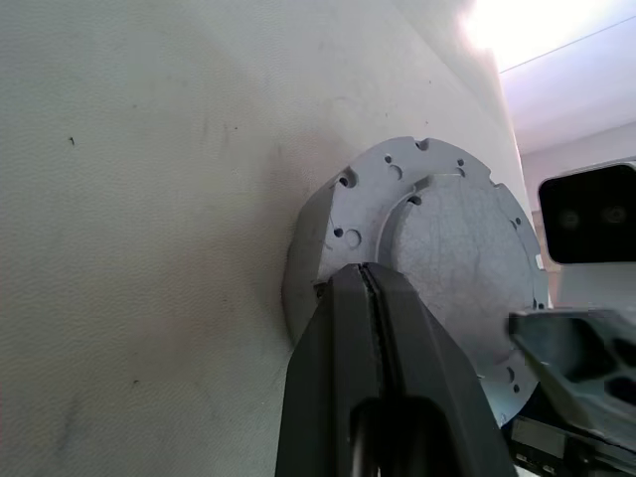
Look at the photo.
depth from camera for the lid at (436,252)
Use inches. 4.7 in
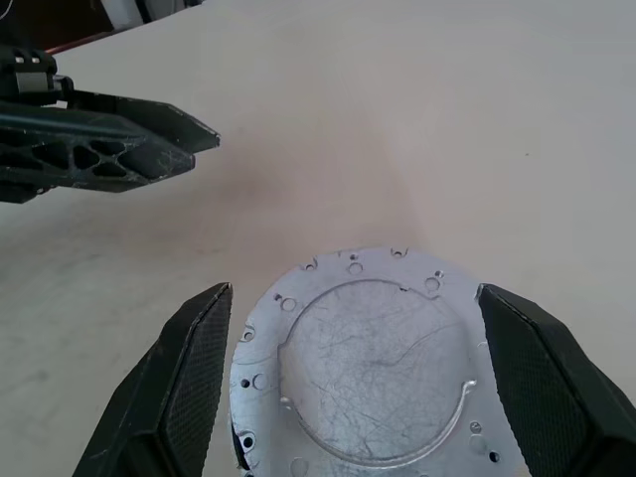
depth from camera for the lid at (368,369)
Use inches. 4.3 in
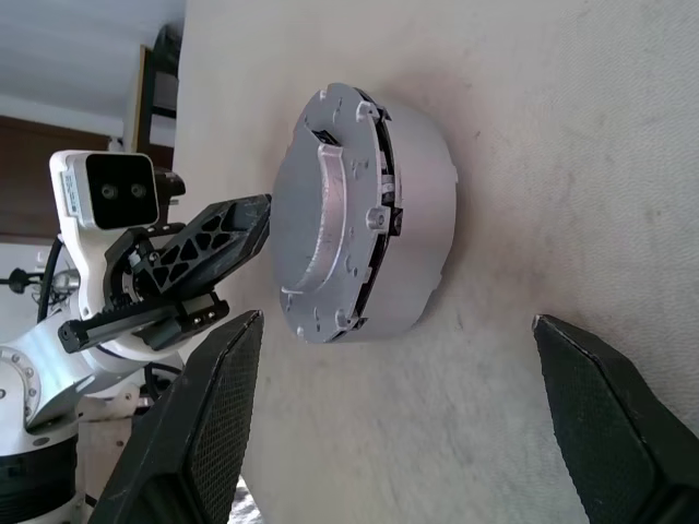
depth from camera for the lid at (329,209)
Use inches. 4.8 in
